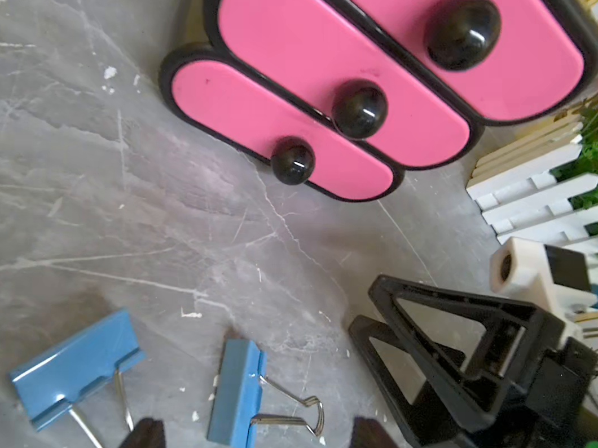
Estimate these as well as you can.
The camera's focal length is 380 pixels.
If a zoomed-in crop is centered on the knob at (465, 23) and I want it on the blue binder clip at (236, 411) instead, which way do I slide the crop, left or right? left
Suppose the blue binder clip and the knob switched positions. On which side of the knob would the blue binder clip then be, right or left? right
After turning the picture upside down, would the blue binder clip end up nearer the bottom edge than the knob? no
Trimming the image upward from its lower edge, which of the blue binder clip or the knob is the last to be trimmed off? the knob
